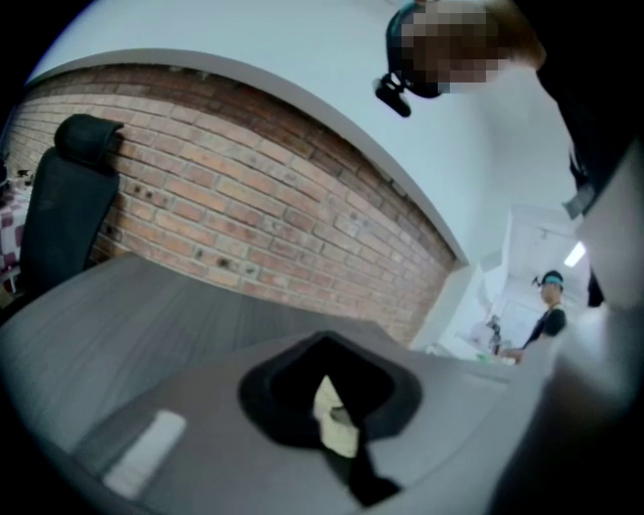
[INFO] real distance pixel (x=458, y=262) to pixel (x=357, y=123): 1295 mm.
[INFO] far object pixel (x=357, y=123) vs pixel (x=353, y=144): Pixel (x=353, y=144).
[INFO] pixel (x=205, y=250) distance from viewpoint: 420 mm.
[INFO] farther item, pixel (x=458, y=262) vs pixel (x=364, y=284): Pixel (x=458, y=262).
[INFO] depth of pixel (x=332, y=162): 491 mm.
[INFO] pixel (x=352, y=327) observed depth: 627 mm.
